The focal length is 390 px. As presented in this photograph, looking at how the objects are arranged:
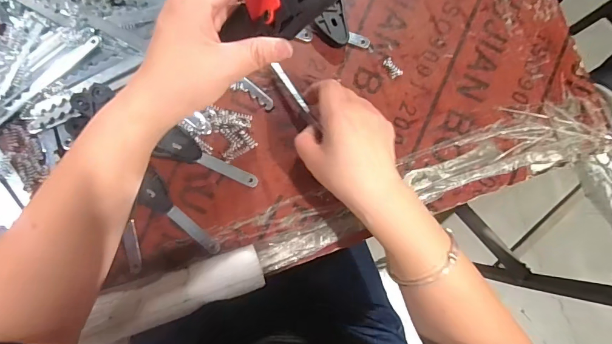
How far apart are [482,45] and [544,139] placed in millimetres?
121

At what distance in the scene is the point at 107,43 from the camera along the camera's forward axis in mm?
378

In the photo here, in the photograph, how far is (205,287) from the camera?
36.2 centimetres

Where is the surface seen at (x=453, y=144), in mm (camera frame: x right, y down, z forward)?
(155, -29, 428)

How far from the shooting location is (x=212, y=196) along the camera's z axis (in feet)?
1.273

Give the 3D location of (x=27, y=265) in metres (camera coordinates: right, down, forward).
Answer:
(-0.186, 0.062, 0.241)

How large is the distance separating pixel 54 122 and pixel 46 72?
0.051 metres

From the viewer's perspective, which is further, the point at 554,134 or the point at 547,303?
the point at 547,303

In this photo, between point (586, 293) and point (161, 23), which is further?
point (586, 293)

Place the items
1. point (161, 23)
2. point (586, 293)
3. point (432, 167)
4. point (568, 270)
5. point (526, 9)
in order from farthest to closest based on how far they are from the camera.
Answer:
point (568, 270) → point (586, 293) → point (526, 9) → point (432, 167) → point (161, 23)

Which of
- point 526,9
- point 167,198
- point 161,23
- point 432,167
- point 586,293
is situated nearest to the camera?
point 161,23

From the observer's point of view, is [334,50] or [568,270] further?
[568,270]

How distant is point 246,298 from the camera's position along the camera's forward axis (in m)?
0.522

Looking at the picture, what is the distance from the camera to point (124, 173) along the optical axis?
0.266 m

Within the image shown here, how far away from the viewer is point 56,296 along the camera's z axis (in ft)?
0.829

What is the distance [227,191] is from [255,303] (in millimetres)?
212

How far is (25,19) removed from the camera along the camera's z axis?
37.4 cm

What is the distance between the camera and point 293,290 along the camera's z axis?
54.6 centimetres

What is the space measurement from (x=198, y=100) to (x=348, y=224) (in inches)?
7.98

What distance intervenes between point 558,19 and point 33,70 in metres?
0.560

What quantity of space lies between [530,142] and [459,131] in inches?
3.09

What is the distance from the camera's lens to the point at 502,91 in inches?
17.37

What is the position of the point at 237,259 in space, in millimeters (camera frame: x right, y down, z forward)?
(-68, 87, 373)
